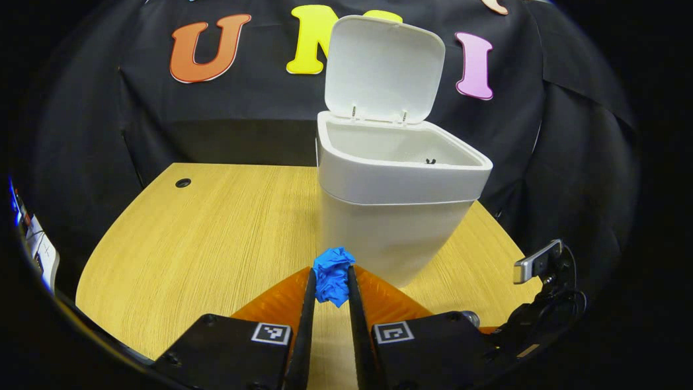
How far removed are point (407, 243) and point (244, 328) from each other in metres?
0.197

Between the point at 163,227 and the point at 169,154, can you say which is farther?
the point at 169,154

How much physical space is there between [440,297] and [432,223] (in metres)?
0.212

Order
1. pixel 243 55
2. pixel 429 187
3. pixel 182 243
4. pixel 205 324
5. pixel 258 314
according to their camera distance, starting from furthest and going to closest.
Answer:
pixel 243 55
pixel 182 243
pixel 429 187
pixel 258 314
pixel 205 324

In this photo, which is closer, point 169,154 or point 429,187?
point 429,187

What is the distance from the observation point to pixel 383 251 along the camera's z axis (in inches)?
9.15

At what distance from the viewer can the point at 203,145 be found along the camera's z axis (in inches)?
22.49

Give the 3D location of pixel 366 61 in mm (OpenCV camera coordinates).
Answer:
(33, -219, 250)

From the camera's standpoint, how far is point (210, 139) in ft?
1.854

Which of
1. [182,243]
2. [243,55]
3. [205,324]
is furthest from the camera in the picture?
[243,55]

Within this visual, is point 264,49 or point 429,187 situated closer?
point 429,187

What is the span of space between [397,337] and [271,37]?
2.413 feet

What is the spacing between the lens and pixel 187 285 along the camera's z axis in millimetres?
246

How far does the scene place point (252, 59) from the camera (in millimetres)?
461

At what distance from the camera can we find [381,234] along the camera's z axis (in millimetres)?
210

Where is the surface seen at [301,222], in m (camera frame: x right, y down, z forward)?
(-0.095, 0.067, 0.436)

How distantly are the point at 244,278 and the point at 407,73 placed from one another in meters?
0.454

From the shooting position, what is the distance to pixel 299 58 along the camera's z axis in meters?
0.487

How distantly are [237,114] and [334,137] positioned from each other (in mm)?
435

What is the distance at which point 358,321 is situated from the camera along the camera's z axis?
8.4cm

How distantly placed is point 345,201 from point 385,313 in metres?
0.108

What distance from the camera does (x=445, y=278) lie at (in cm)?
34.4

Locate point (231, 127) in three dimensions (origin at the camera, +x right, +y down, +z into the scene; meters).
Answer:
(-0.355, -0.235, 0.552)
